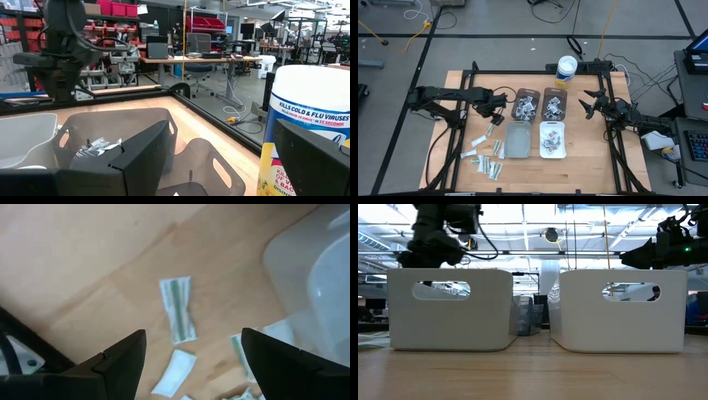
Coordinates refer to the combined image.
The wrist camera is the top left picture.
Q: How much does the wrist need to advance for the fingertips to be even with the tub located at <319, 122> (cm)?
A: 9.4cm.
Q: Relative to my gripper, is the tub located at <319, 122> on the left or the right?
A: Right.
